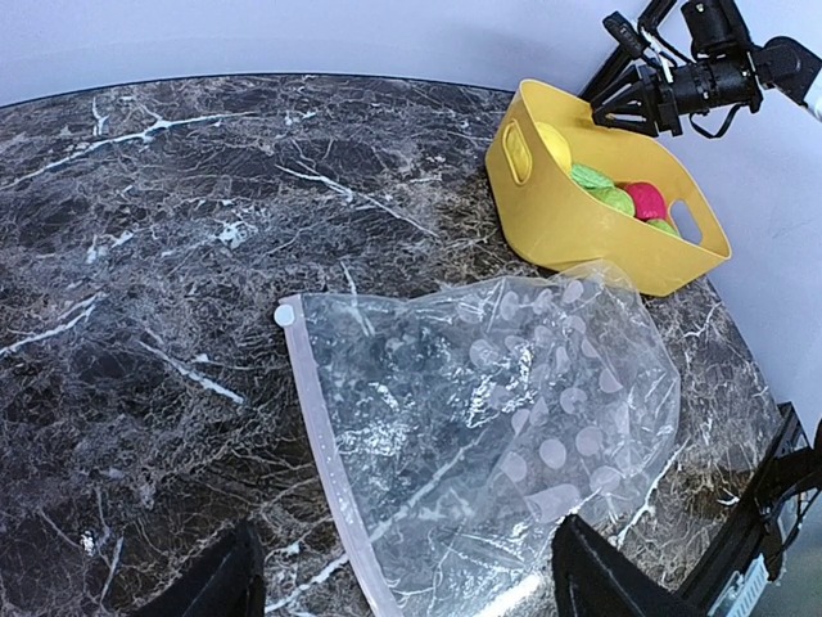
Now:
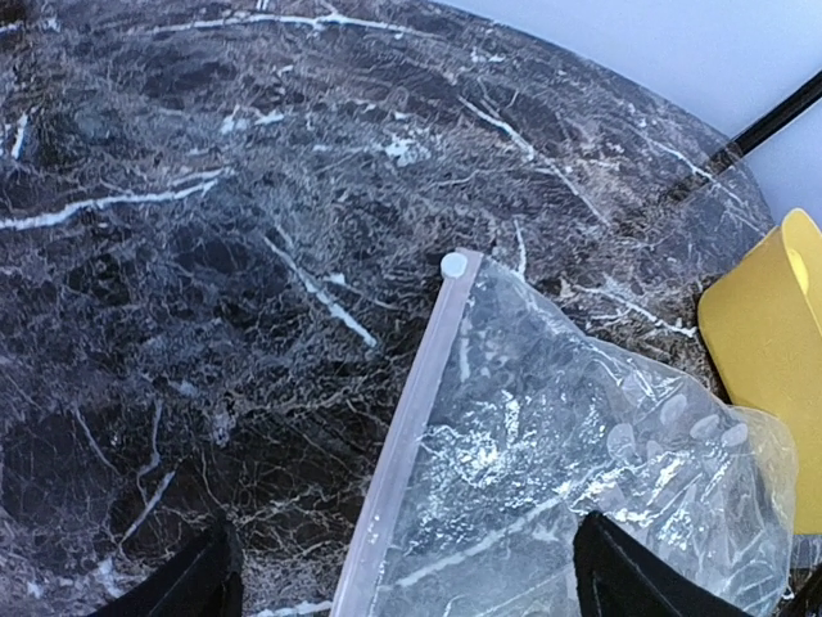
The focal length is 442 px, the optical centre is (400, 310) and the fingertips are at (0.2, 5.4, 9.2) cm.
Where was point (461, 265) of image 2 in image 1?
[290, 312]
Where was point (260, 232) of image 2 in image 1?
[135, 338]
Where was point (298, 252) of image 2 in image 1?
[168, 346]
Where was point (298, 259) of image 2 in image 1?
[169, 351]
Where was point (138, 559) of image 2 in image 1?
[116, 610]
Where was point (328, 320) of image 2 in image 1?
[202, 393]
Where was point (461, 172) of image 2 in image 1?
[287, 236]
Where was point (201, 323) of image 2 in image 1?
[110, 421]
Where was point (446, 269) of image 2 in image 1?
[280, 321]
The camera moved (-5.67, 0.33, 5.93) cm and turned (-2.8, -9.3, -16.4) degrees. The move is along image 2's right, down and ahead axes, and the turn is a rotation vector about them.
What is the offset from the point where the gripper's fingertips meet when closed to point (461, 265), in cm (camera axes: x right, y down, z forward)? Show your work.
Same point in image 1: (290, 312)
Lens distortion: small
With the camera's turn undone = (290, 312) rotated by (2.8, 9.3, 16.4) degrees = (370, 270)
Shift in x = 370 - 461 = -91 px
Pixels from centre = 370 - 400 = -30 px
Depth = (focal length * move right - pixels from centre * move ahead) / shift = (442 * (-5.67) - (-30) * 5.93) / (-91) = (-2506.14 - (-177.9)) / (-91) = -2328.24 / (-91) = 25.6 cm
Right of the camera = (x - centre x) * depth / focal length = (461 - 400) * 25.6 / 442 = 3.5 cm
Down from the camera = (y - centre y) * depth / focal length = (265 - 310) * 25.6 / 442 = -2.6 cm
From the fingertips = (right, down, depth) - fingertips = (3.5, -2.6, 25.6) - (0.2, 5.4, 9.2) = (3.3, -8.0, 16.4) cm
Between the fingers? no
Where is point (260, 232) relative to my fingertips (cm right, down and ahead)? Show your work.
Same point in image 1: (135, 338)
Lens distortion: too large to triangulate
Depth by eye ≈ 23.4 cm
Right of the camera ≈ -7.8 cm
Down from the camera ≈ -4.3 cm
From the fingertips = (right, down, depth) - fingertips = (-7.8, -4.3, 23.4) - (0.2, 5.4, 9.2) = (-8.0, -9.7, 14.2) cm
Between the fingers? no
